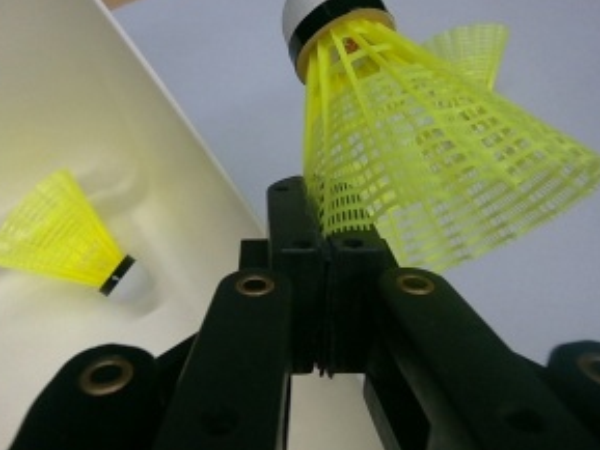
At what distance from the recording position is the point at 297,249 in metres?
0.085

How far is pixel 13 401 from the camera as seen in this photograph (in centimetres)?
23.7

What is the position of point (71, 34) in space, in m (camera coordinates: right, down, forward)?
(-0.104, -0.087, 0.198)

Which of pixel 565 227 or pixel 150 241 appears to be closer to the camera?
pixel 150 241

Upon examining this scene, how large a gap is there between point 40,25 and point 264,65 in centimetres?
18.5

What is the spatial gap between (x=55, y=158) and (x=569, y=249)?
35.7 centimetres

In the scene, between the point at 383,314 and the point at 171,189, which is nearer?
the point at 383,314

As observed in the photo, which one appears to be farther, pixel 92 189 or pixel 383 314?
pixel 92 189

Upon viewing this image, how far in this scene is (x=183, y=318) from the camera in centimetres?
26.8

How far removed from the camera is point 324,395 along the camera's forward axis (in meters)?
0.270

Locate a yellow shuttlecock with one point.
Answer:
(418,158)

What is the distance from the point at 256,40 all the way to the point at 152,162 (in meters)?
0.151

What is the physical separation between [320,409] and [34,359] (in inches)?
6.64

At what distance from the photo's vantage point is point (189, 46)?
1.140 ft

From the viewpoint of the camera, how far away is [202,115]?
0.327 m

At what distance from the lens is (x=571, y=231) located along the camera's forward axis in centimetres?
34.4

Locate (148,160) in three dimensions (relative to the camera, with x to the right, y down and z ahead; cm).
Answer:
(-9.4, -4.0, 27.3)

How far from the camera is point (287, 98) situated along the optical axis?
344mm
